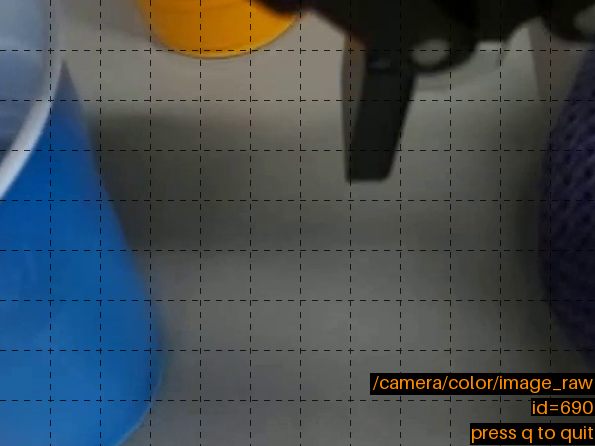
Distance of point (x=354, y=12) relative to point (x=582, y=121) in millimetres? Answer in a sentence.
It comes to 131 mm.
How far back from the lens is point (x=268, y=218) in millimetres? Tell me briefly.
Somewhere near 269 mm.
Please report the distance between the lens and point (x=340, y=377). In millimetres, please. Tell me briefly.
Depth: 240 mm.
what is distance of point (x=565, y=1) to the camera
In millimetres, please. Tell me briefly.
Around 105 mm.
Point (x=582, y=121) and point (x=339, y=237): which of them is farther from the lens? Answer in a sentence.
Point (x=339, y=237) is further.
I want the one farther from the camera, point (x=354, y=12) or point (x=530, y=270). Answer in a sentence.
I think point (x=530, y=270).
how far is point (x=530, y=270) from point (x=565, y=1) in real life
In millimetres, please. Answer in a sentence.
They're about 151 mm apart.
